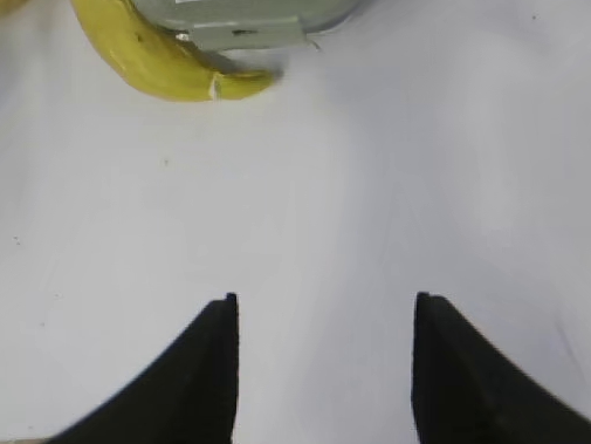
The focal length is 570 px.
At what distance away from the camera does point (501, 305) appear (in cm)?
26.0

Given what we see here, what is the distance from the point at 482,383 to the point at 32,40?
1.027ft

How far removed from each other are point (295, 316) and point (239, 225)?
0.054 meters

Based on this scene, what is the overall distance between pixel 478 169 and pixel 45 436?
267 millimetres

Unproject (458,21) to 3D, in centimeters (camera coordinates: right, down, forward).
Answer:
(7.6, -9.3, 26.3)

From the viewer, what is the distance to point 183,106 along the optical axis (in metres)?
0.297

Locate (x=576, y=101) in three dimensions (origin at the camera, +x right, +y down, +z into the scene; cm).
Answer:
(12.5, -5.4, 25.1)

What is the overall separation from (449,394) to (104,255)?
0.252 meters

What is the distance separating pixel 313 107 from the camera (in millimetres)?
280

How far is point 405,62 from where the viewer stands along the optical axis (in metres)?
0.269

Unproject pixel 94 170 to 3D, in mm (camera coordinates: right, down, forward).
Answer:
(-106, -27, 310)

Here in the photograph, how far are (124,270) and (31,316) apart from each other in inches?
2.40

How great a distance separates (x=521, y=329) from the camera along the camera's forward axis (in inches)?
10.14

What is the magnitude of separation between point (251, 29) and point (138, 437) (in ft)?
0.635

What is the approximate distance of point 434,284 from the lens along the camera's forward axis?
0.875 feet

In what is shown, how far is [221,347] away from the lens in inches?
4.04

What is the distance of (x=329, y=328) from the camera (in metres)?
0.280

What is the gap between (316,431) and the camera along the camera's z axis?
0.930ft
